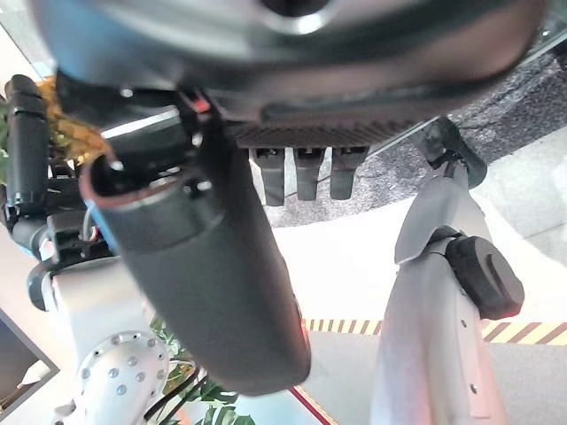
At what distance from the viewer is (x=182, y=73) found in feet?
0.156

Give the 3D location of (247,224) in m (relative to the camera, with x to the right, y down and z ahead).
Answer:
(-0.008, 0.001, 0.065)

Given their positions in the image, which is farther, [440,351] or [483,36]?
[440,351]

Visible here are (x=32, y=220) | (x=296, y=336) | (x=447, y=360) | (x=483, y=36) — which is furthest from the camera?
(x=32, y=220)

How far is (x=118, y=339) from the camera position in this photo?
21.0 cm

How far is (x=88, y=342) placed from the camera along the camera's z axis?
0.666ft

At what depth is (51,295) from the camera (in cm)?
21.5

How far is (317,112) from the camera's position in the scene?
0.057 metres

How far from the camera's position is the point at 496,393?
185 millimetres

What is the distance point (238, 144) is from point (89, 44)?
0.112 feet

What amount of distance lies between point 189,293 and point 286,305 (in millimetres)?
29

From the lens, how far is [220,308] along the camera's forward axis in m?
0.066

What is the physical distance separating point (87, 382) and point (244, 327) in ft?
0.710

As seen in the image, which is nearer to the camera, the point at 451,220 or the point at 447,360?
the point at 447,360

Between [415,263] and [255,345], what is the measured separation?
0.241 metres

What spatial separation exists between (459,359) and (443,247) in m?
0.121

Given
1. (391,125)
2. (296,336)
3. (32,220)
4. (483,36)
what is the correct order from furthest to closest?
(32,220) → (296,336) → (391,125) → (483,36)

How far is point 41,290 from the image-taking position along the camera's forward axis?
0.751 feet

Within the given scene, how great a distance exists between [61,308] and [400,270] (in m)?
0.303

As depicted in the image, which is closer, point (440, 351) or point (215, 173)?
point (215, 173)

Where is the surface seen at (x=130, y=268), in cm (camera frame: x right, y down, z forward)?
(-3.3, 1.1, 5.9)

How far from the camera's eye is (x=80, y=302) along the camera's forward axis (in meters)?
0.206

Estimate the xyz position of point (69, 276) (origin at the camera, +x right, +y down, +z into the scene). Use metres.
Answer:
(-0.169, 0.045, 0.214)
